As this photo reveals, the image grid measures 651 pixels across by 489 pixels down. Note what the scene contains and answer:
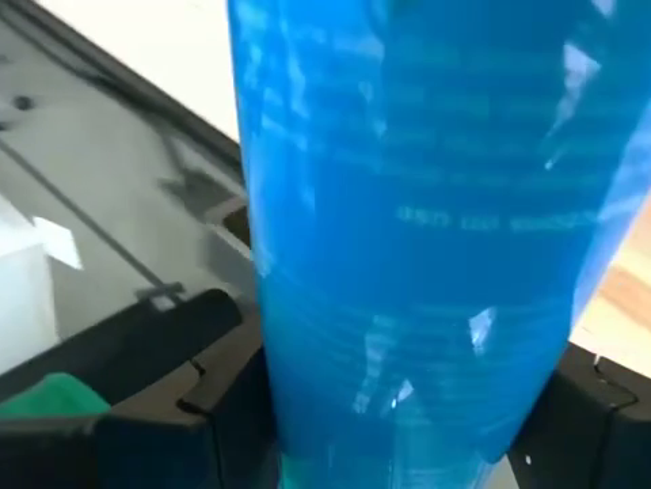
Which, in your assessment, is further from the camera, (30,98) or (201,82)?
(30,98)

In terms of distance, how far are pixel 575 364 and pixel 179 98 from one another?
0.742 ft

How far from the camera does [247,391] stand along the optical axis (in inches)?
2.88

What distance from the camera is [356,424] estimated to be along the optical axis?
68 millimetres

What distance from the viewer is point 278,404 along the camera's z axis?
0.264ft

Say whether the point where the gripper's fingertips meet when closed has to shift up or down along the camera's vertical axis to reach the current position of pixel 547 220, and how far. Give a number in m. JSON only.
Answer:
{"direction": "up", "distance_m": 0.022}

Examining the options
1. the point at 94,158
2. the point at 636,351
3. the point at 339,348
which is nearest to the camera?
the point at 339,348

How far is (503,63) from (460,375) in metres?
0.04

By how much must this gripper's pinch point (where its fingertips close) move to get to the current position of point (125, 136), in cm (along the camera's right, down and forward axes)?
(-14.0, -8.6, 17.0)

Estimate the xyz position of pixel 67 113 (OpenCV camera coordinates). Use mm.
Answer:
(-180, -91, 311)

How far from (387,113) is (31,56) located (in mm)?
357

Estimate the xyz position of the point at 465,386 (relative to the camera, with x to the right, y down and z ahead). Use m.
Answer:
(0.020, 0.020, 0.062)

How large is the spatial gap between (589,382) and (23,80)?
397 mm

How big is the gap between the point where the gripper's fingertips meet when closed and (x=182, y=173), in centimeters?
18.8

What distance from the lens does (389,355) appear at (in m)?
0.06

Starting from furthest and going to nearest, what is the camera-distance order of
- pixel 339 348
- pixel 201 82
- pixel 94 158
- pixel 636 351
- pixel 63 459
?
pixel 94 158 → pixel 201 82 → pixel 636 351 → pixel 339 348 → pixel 63 459

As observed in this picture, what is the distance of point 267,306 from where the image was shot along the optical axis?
7.2cm

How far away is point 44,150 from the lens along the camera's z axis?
0.35 m

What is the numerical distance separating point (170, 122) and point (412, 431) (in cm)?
22.8

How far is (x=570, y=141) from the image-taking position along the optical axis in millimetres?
44

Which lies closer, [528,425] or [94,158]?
[528,425]

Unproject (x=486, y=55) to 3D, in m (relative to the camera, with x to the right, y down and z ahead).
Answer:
(0.015, -0.018, 0.041)

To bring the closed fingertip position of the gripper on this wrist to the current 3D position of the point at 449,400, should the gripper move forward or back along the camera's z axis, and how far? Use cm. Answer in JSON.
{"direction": "back", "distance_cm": 4.6}

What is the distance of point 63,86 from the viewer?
29.9cm

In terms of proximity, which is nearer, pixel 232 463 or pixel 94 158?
pixel 232 463

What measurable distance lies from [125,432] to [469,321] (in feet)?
0.13

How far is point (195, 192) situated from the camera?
0.26 m
